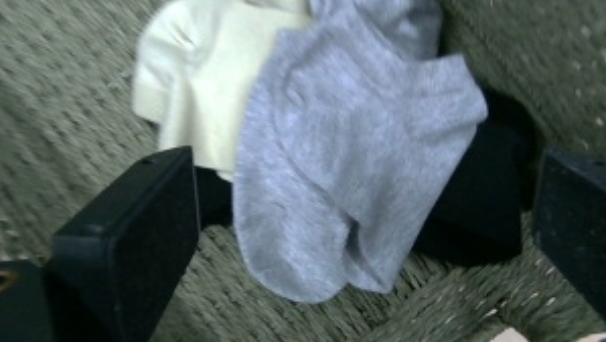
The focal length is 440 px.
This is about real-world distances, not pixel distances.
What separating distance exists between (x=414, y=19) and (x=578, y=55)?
0.218ft

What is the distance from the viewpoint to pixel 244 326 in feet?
0.789

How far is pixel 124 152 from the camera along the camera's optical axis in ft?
0.790

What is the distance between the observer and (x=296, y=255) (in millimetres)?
207

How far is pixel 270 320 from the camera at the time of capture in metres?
0.239

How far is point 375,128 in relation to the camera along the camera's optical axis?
0.567ft

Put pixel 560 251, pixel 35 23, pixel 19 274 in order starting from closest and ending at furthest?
pixel 19 274, pixel 560 251, pixel 35 23

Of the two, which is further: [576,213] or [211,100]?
[211,100]

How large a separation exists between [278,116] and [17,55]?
0.528 feet

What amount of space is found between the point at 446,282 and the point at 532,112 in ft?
0.312

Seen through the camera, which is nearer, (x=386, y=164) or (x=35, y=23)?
(x=386, y=164)

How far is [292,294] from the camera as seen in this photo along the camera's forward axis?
19.8cm

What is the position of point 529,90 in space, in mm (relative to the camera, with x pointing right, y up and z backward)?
(113, 40, -210)

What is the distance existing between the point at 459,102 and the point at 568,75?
0.048 m

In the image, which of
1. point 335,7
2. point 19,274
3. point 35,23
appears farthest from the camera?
point 35,23

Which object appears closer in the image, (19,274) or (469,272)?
(19,274)

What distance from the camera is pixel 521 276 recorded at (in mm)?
171

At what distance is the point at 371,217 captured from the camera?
7.03 inches

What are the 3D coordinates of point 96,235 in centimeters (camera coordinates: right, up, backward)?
(-2.9, -0.9, -6.5)

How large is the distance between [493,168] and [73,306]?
15.8 centimetres

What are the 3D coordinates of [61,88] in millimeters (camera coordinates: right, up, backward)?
(-130, 45, -242)

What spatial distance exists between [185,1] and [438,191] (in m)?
0.157

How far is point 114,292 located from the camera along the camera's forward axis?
6.8cm
